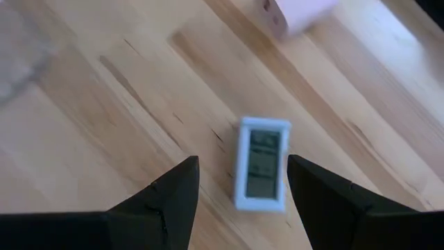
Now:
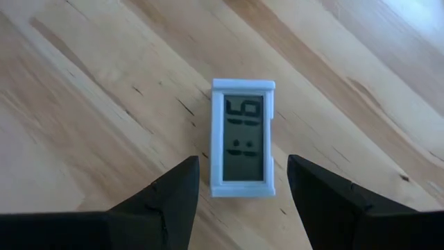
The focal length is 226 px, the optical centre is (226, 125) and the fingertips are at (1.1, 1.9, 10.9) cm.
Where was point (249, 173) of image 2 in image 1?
[265, 192]
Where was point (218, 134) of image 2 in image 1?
[243, 159]
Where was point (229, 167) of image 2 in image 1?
[250, 186]
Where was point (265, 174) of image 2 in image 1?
[277, 194]
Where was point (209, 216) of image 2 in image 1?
[229, 224]
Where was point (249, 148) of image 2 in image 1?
[266, 172]
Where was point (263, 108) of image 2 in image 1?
[280, 142]
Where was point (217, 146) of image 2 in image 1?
[242, 169]
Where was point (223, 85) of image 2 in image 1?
[250, 122]
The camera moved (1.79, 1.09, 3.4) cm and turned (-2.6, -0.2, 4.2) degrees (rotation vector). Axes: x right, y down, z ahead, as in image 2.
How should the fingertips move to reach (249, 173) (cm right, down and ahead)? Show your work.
Same point in image 1: (265, 192)
Lens distortion: small
Corrected for the turn = (265, 192) rotated by (2.6, 0.2, -4.2) degrees = (270, 178)
Shift in x = 270 - 249 = 21 px
Pixels from centre = 270 - 226 = 44 px
Depth = (focal length * move right - pixels from centre * move ahead) / shift = (226 * 1.79 - 44 * 3.4) / 21 = (404.54 - 149.6) / 21 = 254.94 / 21 = 12.1 cm
Right of the camera = (x - centre x) * depth / focal length = (249 - 226) * 12.1 / 226 = 1.2 cm
Down from the camera = (y - centre y) * depth / focal length = (173 - 125) * 12.1 / 226 = 2.6 cm
From the fingertips = (right, down, depth) - fingertips = (1.2, 2.6, 12.1) - (1.1, 1.9, 10.9) = (0.1, 0.7, 1.2) cm
If I closed now, would that point be between the fingertips? maybe
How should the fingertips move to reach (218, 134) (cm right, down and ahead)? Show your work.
Same point in image 1: (243, 159)
Lens distortion: small
Corrected for the turn = (243, 159) rotated by (2.6, 0.2, -4.2) degrees = (246, 147)
Shift in x = 246 - 218 = 28 px
Pixels from centre = 246 - 226 = 20 px
Depth = (focal length * move right - pixels from centre * move ahead) / shift = (226 * 1.79 - 20 * 3.4) / 28 = (404.54 - 68) / 28 = 336.54 / 28 = 12.0 cm
Right of the camera = (x - centre x) * depth / focal length = (218 - 226) * 12.0 / 226 = -0.4 cm
Down from the camera = (y - centre y) * depth / focal length = (134 - 125) * 12.0 / 226 = 0.5 cm
From the fingertips = (right, down, depth) - fingertips = (-0.4, 0.5, 12.0) - (1.1, 1.9, 10.9) = (-1.5, -1.4, 1.1) cm
If I closed now, would that point be between the fingertips? maybe
